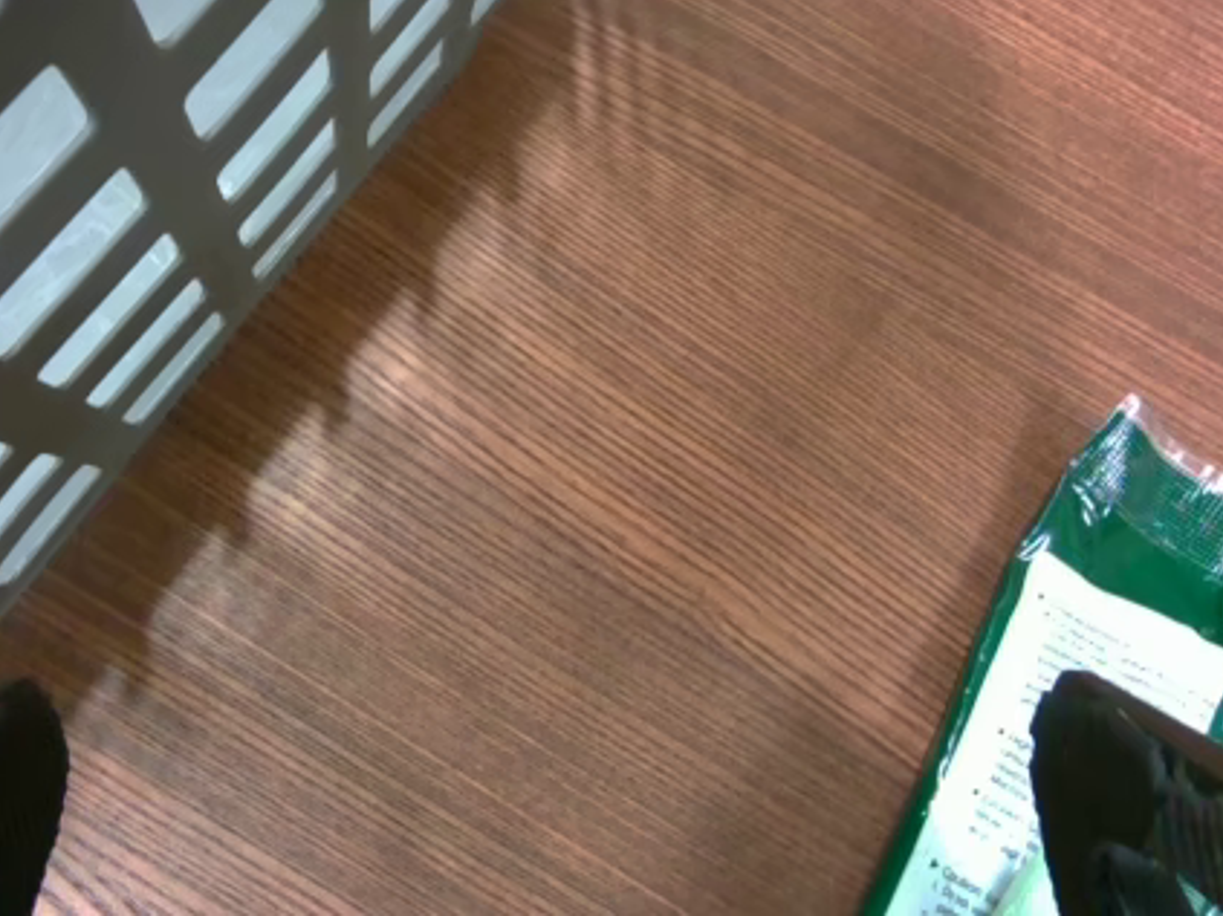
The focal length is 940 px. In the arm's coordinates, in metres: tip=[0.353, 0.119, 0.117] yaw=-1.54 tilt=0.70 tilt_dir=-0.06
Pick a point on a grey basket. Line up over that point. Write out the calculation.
Grey basket: at (36, 180)
Going straight down, the gripper lands at: (502, 674)
Gap right in the image: about -0.054 m
Gap up in the image: about 0.055 m
Image right, in the arm's axes = (cos(yaw), sin(yaw)) = (cos(-1.54), sin(-1.54)) = (0.031, -1.000)
Image up, in the arm's axes = (-sin(yaw), cos(yaw)) = (1.000, 0.031)
Move = gap right * image right + gap up * image up = -0.054 * (0.031, -1.000) + 0.055 * (1.000, 0.031) = (0.053, 0.056) m
New position = tip + move = (0.353, 0.119) + (0.053, 0.056) = (0.406, 0.175) m
Length of the move = sqrt(0.053^2 + 0.056^2) = 0.077 m
Lined up to begin with (within 0.02 m)? 0.077 >= 0.02, so no
